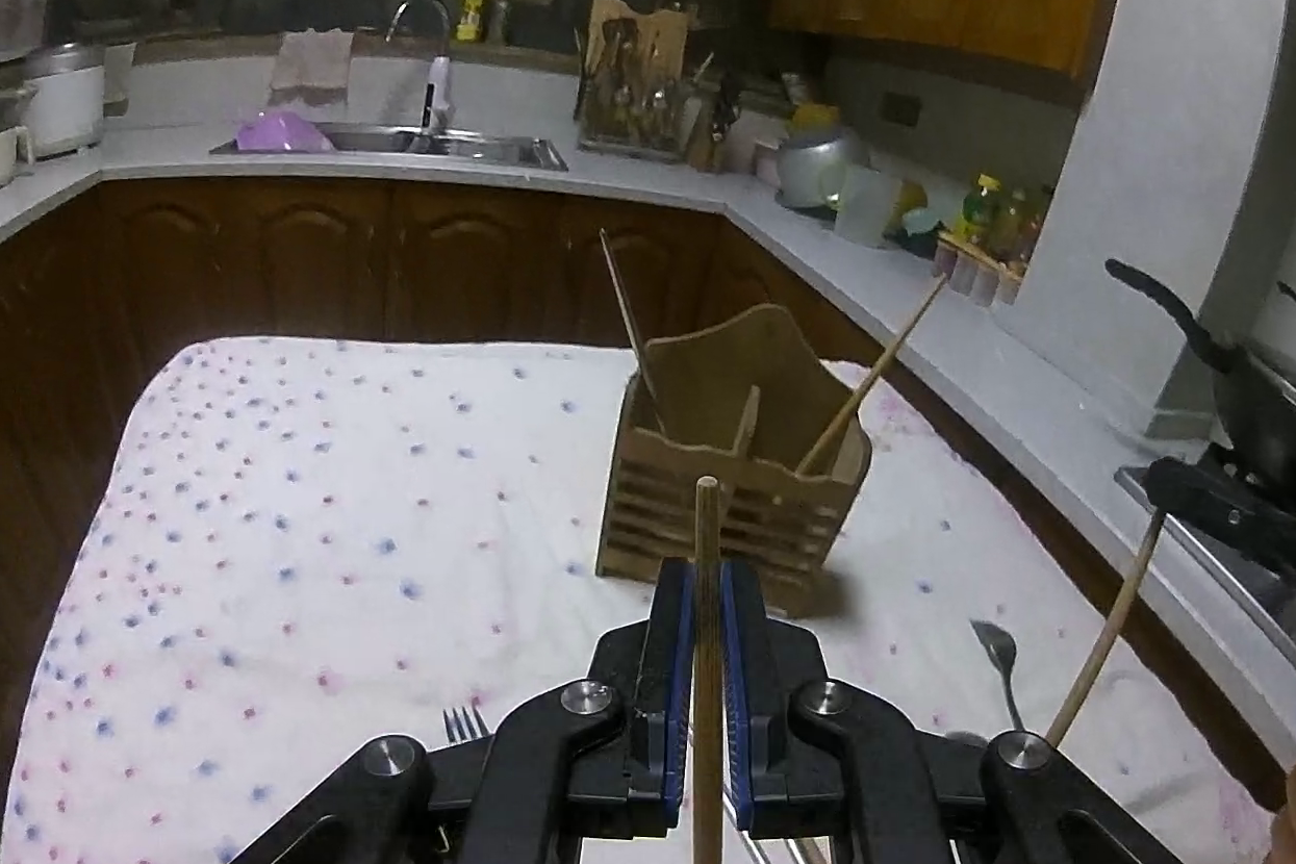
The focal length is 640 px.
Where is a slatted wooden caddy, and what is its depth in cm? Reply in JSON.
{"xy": [744, 392], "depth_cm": 41.3}
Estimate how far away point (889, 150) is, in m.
1.677
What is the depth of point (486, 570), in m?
0.388
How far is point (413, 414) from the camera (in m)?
0.506
